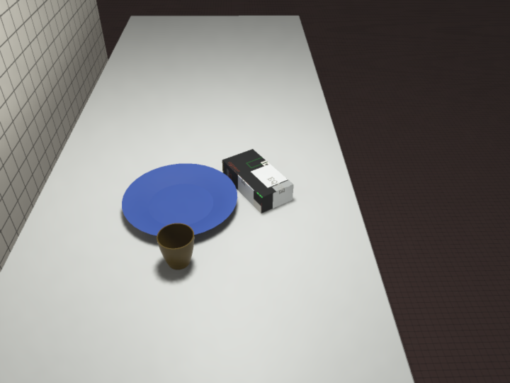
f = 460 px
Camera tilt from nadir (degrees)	51
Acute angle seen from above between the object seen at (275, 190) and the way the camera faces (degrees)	34
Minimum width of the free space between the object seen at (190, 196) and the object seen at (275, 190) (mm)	7
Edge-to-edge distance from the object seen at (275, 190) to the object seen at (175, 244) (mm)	145
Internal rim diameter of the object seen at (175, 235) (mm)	52
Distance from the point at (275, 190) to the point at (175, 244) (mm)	199
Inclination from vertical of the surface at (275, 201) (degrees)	0
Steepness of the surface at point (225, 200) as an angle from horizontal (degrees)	22
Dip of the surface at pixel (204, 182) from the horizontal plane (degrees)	22
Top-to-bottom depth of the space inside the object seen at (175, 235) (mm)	50
